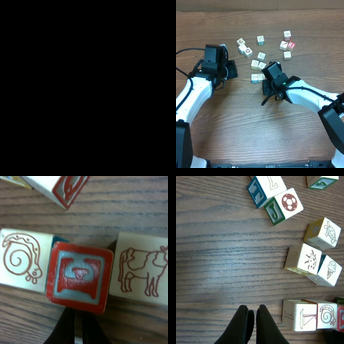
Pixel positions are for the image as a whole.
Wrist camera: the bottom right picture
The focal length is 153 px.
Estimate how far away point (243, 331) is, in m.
0.064
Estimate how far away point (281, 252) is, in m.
0.204
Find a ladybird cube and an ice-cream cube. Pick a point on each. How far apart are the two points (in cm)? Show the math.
Ladybird cube: pixel (304, 259), depth: about 17.8 cm
Ice-cream cube: pixel (330, 270), depth: about 19.0 cm
Gap across the image: about 3.9 cm
Depth gap = 19.0 - 17.8 = 1.2 cm
Distance = sqrt(gap across the image^2 + depth gap^2) = sqrt(3.9^2 + 1.2^2) = 4.1 cm
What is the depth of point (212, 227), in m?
0.177
